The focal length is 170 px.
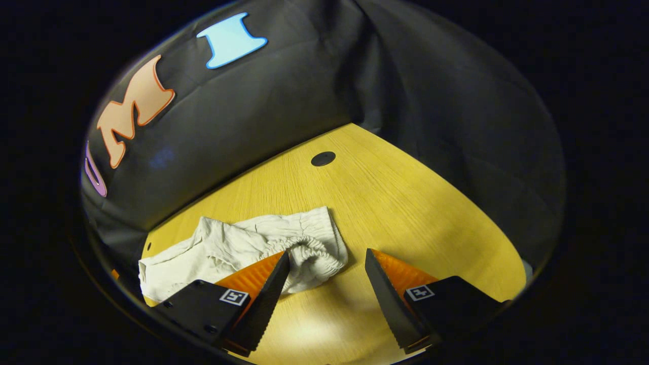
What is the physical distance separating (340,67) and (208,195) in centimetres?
59.6

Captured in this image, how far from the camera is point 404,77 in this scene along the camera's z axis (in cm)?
36.9

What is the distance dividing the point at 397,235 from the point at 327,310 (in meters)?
0.125

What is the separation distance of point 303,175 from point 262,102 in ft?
0.774

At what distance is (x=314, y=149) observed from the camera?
0.406 metres

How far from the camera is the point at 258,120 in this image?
359mm

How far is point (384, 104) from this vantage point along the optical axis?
1.432ft

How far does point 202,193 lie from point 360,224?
52.0 cm

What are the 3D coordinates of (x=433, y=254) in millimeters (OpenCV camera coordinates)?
(118, 83, 135)

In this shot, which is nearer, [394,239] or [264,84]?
[394,239]

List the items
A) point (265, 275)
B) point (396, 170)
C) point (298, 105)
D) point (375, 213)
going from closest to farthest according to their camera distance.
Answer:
1. point (265, 275)
2. point (375, 213)
3. point (396, 170)
4. point (298, 105)

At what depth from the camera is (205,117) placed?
295 mm

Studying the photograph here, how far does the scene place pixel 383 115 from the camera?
460 mm

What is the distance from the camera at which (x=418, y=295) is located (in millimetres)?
58

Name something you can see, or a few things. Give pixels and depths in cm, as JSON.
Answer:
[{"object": "smooth wood-grain table", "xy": [406, 202], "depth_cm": 20.2}]

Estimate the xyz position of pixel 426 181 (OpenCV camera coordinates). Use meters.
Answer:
(0.155, -0.011, 0.214)

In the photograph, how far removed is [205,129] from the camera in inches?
12.31

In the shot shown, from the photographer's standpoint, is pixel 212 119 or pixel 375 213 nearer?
pixel 375 213
